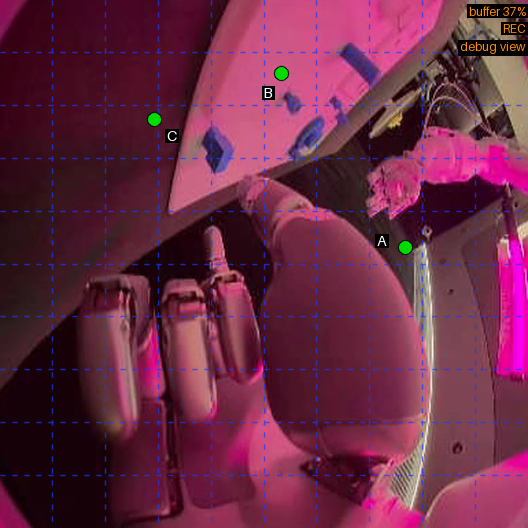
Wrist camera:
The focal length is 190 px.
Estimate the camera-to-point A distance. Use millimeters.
The depth is 1996 mm.

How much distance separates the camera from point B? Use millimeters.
Point B sits about 108 mm away.

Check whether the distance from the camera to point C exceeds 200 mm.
no

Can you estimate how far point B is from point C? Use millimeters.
93 mm

